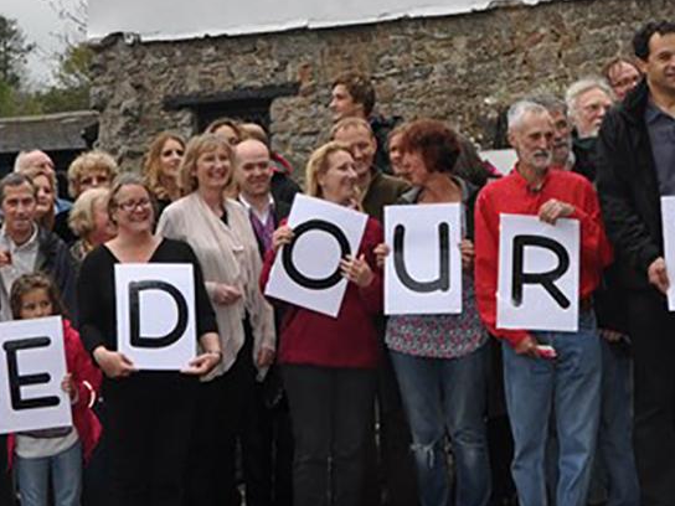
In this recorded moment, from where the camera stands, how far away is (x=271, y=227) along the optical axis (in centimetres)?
632

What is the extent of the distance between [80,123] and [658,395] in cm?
2082

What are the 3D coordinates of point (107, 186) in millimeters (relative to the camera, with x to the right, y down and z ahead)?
(-1296, -374, 7125)

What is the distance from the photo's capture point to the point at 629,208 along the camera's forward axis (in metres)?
5.63

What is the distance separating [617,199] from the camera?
222 inches

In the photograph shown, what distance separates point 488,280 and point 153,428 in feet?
5.35

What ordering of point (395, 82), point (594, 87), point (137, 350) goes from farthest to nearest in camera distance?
1. point (395, 82)
2. point (594, 87)
3. point (137, 350)

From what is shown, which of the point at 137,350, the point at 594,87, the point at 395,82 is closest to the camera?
the point at 137,350

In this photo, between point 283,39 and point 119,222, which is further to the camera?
point 283,39

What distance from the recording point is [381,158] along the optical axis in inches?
274

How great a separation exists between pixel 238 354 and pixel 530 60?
6725 mm

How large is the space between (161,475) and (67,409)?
0.53 meters

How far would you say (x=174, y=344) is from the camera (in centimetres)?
557

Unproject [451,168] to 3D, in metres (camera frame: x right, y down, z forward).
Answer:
(0.53, -0.40, 5.93)

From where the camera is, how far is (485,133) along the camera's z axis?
468 inches

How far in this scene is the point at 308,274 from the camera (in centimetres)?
573

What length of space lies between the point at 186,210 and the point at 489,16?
6.76 meters

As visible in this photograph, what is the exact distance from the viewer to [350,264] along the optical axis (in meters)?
5.70

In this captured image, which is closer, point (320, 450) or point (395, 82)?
point (320, 450)

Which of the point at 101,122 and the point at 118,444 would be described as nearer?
the point at 118,444

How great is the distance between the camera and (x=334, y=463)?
223 inches

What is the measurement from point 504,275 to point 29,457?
7.59 feet

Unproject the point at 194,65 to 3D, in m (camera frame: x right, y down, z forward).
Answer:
(-1.49, -1.95, 13.14)
